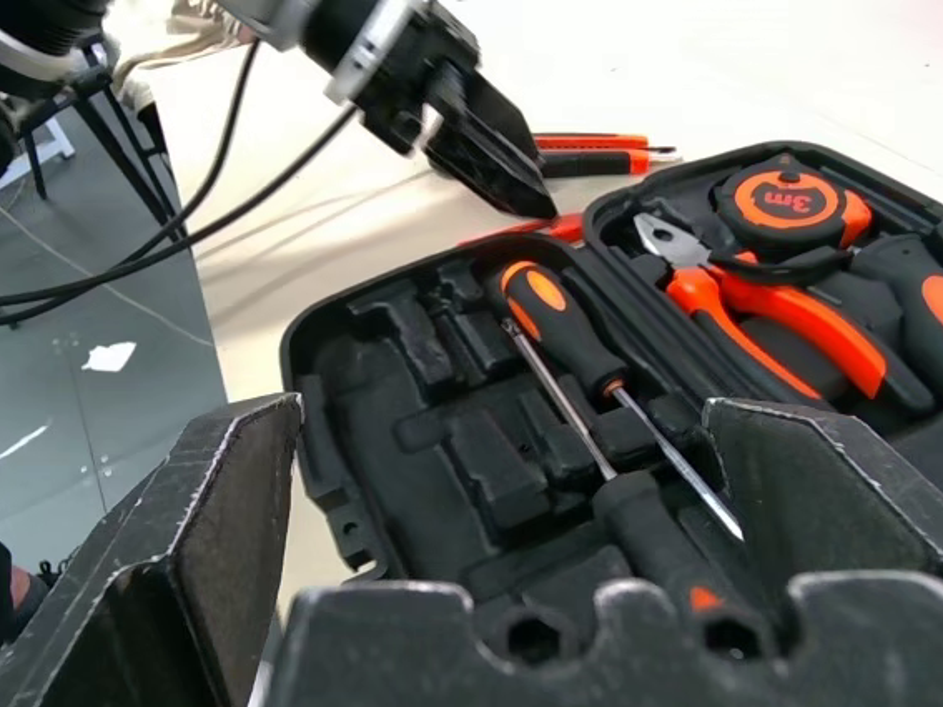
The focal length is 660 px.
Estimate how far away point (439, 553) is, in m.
0.229
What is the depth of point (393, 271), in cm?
30.2
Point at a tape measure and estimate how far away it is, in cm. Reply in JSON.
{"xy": [780, 208], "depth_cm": 29.4}
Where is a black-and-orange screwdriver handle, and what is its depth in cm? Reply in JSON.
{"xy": [544, 308], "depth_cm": 27.9}
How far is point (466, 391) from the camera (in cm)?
27.7
